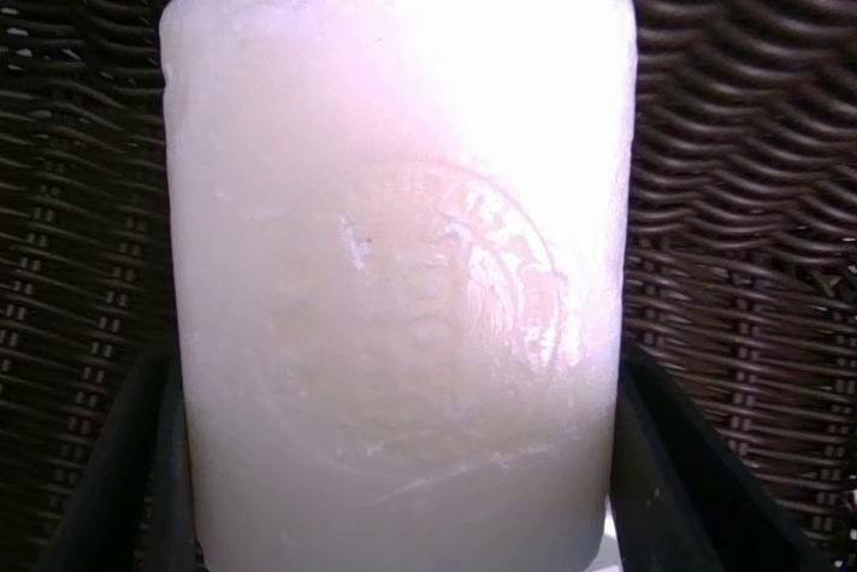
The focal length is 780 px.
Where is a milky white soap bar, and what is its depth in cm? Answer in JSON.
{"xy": [399, 101], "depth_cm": 9.6}
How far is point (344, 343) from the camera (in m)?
0.103
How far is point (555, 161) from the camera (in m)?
0.099
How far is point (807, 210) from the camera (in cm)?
18.2
